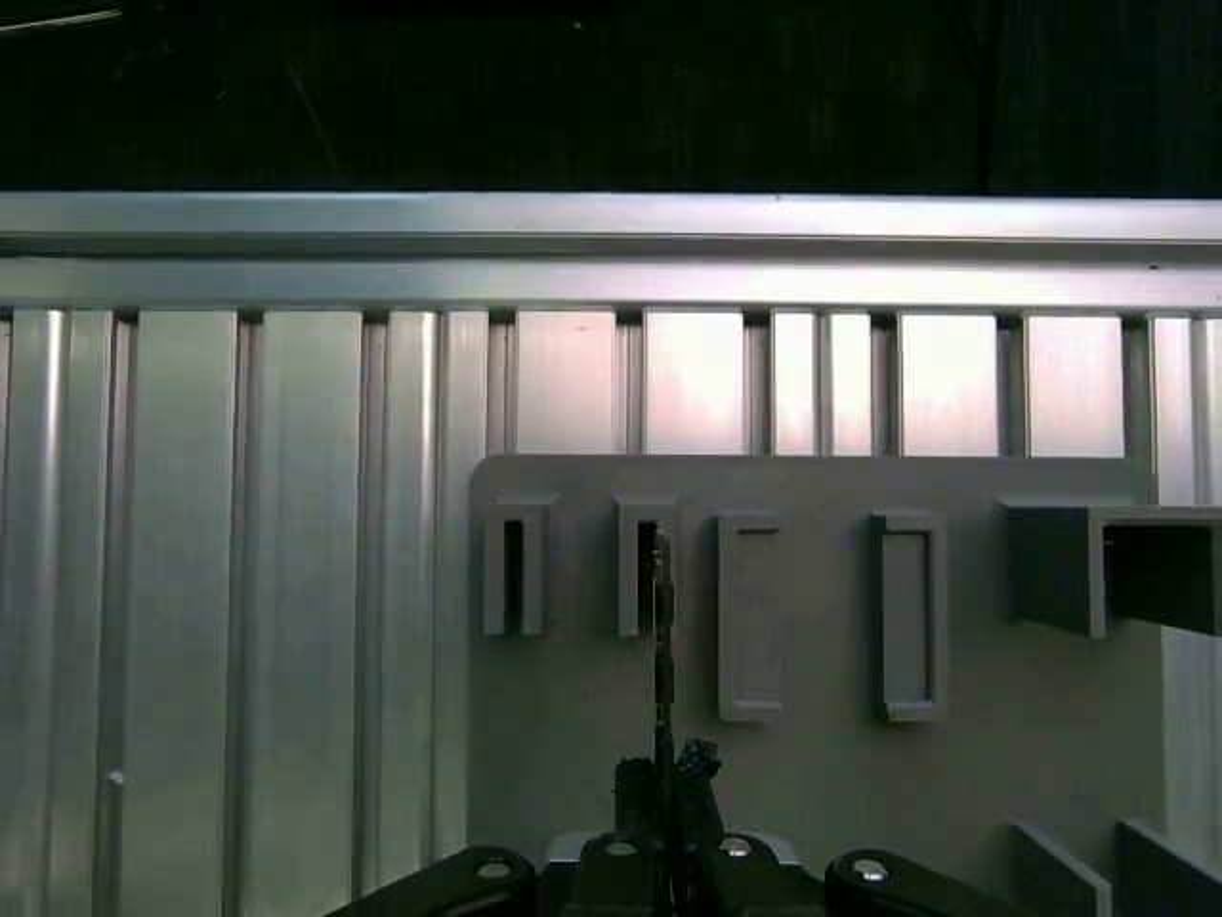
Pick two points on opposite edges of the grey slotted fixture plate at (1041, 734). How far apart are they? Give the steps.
Real span ≈ 20.6 cm
Edges: (470, 672), (1159, 676)
Apparent span = √((1159 - 470)² + (676 - 672)²) = 689 px
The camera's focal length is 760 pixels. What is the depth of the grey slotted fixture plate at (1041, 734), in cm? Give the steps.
Distance from the camera = focal length · real span / apparent span = 760 · 20.6 / 689 = 22.7 cm
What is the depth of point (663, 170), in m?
1.034
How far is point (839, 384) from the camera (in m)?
0.233
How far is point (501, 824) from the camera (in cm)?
22.2
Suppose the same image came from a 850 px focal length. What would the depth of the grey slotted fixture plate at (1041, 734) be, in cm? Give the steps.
Distance from the camera = focal length · real span / apparent span = 850 · 20.6 / 689 = 25.4 cm
